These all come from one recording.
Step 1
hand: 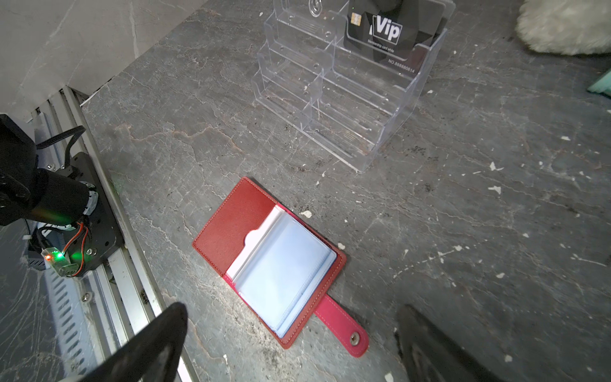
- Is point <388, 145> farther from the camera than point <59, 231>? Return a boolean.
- False
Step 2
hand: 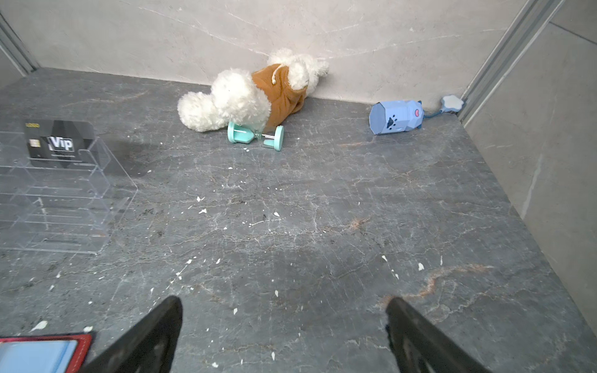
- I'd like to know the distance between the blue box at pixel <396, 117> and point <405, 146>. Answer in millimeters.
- 63 millimeters
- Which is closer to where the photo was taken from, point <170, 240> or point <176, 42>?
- Point <170, 240>
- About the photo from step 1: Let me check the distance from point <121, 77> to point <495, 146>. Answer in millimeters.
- 628 millimeters
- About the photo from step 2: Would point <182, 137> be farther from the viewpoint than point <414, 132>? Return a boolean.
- False
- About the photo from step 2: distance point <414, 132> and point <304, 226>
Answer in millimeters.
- 341 millimeters
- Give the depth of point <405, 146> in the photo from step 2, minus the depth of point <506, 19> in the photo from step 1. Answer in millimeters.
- 160 millimeters
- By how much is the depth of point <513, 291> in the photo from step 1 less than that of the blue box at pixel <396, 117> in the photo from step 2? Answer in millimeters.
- 230 millimeters
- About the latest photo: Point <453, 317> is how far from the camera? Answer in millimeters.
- 259 millimeters
